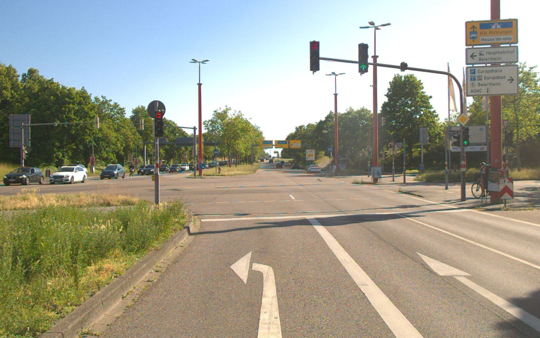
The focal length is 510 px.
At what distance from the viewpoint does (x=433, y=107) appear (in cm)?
7684

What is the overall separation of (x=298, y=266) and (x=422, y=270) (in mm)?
1834

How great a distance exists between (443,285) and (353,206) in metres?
12.4

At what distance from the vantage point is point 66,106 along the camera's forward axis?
235 ft

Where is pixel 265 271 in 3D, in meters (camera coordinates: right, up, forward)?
(-0.06, -1.39, 7.24)

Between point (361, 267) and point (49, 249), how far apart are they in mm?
4310

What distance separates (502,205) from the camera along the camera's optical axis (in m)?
18.1

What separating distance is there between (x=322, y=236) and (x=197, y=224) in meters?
3.50

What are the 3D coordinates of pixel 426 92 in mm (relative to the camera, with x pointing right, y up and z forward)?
(24516, 11437, 79084)

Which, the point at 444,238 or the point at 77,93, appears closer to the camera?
the point at 444,238

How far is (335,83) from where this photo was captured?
215 ft

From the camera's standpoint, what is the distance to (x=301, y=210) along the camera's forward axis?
17.2 m

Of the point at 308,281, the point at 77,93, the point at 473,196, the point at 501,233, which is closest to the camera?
the point at 308,281

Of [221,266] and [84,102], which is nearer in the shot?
[221,266]

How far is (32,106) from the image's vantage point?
72201mm

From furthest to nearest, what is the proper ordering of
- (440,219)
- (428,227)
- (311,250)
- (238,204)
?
(238,204)
(440,219)
(428,227)
(311,250)

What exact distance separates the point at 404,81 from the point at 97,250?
75.7m

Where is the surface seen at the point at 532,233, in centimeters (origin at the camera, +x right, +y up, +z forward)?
(599, -140, 1145)

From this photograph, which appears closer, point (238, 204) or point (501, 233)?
point (501, 233)

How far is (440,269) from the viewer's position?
7.50m

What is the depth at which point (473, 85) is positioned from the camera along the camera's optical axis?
20.3m

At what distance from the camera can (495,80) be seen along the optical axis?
20136 mm

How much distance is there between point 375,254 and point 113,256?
14.2 ft
